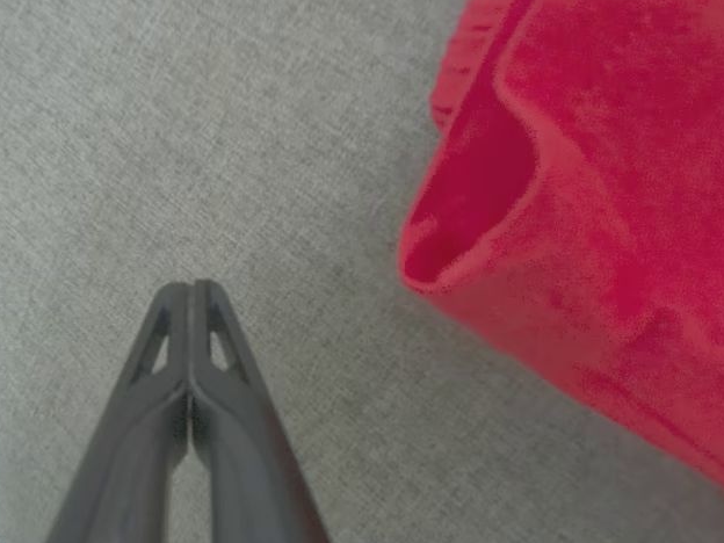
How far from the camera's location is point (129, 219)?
0.479ft

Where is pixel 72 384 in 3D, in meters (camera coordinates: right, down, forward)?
(-0.082, 0.033, 0.149)

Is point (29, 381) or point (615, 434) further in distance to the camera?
point (29, 381)

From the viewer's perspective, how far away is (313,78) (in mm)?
141

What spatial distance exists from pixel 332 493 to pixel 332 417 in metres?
0.02

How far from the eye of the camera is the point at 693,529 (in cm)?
12.7

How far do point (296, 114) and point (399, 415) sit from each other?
0.247 feet

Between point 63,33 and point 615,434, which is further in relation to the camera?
point 63,33

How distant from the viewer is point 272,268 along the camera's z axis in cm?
14.0

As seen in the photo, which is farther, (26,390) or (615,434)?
(26,390)

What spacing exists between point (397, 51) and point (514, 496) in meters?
0.10

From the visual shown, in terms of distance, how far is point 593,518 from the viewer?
0.424 ft

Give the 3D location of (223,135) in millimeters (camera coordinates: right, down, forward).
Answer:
(-35, -35, 143)

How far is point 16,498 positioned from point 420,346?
0.413 feet

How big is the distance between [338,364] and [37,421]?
92 mm

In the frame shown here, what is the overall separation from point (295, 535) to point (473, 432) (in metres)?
0.08

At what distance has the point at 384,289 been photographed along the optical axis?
13.6 centimetres

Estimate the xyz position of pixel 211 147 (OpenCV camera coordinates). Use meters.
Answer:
(-0.038, -0.032, 0.143)

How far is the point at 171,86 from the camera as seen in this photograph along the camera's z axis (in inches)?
5.73

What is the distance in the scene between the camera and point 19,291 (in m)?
0.15

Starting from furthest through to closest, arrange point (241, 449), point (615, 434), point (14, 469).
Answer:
point (14, 469) → point (615, 434) → point (241, 449)

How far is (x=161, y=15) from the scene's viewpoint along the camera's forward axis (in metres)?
0.15

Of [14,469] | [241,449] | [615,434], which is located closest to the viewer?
[241,449]
